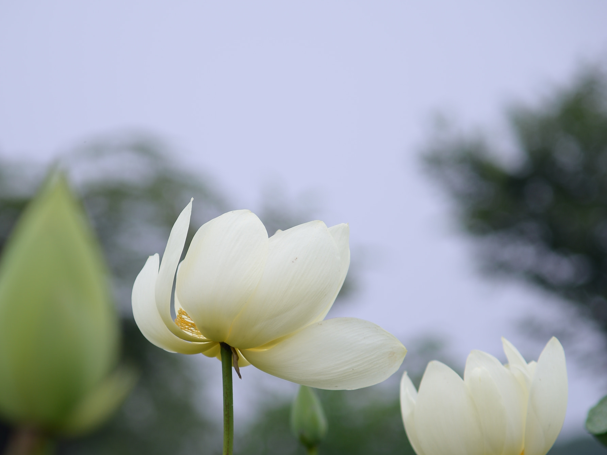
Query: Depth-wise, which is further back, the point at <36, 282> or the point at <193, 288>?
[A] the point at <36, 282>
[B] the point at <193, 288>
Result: B
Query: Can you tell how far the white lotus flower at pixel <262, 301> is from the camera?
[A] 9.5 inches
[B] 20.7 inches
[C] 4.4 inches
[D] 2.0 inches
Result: B
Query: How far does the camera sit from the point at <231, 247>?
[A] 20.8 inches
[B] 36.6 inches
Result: A
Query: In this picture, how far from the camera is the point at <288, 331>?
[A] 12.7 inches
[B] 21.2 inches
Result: B
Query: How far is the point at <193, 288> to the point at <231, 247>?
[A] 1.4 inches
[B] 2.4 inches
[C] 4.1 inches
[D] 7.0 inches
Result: A
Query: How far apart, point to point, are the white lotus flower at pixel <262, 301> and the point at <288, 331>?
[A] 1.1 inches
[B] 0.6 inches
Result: A
